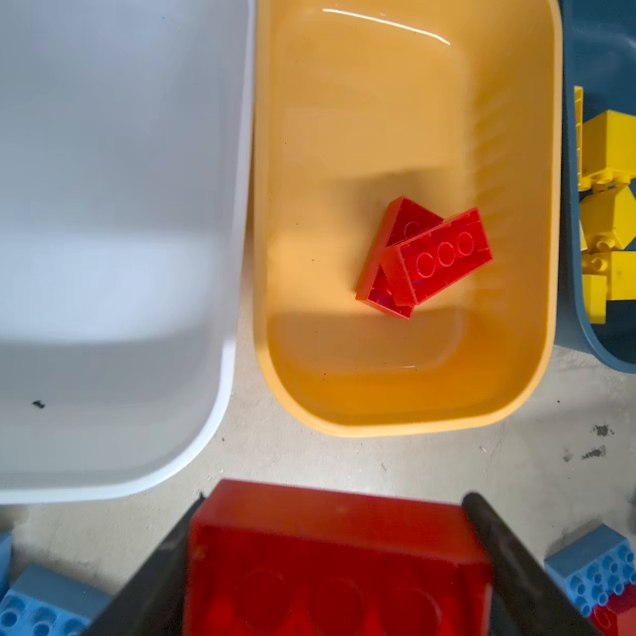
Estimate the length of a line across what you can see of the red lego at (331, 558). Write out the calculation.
Physical size ≈ 6.2 cm
Edge pixels: (188, 558), (487, 558)
Size in pixels = 487 - 188 = 299 px
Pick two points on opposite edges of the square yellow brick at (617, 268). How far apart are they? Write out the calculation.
Physical size ≈ 3.1 cm
Edge pixels: (617, 252), (619, 300)
Size in pixels = √((619 - 617)² + (300 - 252)²) = 48 px
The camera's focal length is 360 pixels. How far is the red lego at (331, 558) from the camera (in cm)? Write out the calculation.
Distance = focal length × physical size / size in pixels = 360 × 6.2 / 299 = 7.5 cm
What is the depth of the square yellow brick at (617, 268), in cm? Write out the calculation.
Distance = focal length × physical size / size in pixels = 360 × 3.1 / 48 = 23.2 cm
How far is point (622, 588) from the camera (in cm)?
26.8
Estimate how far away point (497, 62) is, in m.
0.225
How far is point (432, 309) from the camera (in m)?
0.246
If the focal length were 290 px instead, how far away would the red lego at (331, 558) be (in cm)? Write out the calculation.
Distance = focal length × physical size / size in pixels = 290 × 6.2 / 299 = 6.0 cm
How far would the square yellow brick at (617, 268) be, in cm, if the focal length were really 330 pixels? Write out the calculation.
Distance = focal length × physical size / size in pixels = 330 × 3.1 / 48 = 21.3 cm
